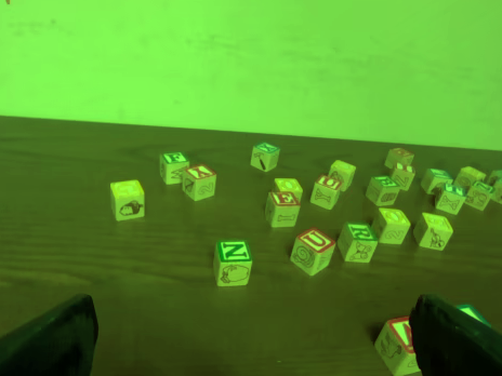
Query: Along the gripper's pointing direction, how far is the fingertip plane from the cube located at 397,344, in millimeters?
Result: Around 114 mm.
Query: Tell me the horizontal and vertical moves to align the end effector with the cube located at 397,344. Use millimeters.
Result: Right: 110 mm, down: 146 mm.
